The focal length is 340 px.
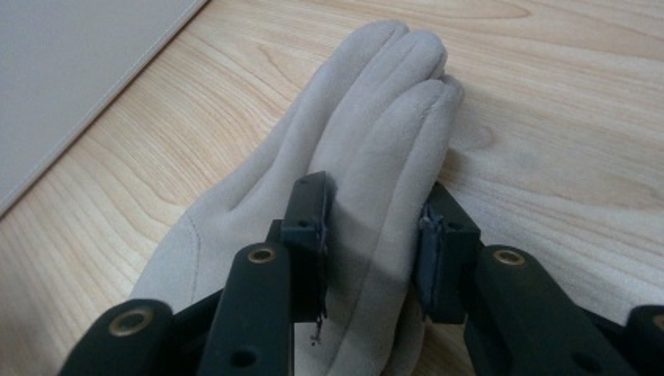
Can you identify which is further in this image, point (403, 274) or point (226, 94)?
point (226, 94)

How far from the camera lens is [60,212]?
18.9 cm

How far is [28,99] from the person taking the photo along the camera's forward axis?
187 millimetres

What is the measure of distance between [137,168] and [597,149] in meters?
0.21

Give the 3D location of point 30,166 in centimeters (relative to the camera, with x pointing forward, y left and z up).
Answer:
(20.1, 17.9, 1.2)

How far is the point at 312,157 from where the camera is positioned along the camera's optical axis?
12.9 centimetres

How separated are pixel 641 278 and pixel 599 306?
0.046 feet

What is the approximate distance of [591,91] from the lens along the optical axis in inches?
4.81

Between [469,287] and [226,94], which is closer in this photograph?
[469,287]

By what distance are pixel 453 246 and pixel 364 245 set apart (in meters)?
0.02

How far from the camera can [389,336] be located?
0.08m

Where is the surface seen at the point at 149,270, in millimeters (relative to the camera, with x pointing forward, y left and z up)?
(144, 77, -35)

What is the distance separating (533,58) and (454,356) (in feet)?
0.38

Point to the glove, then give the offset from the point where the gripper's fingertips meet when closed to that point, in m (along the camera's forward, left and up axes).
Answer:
(376,101), offset (-0.010, -0.005, 0.033)

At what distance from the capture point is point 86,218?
179 mm

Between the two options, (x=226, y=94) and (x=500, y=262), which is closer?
(x=500, y=262)

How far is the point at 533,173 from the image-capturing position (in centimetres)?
11.6

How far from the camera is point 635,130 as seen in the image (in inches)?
4.40
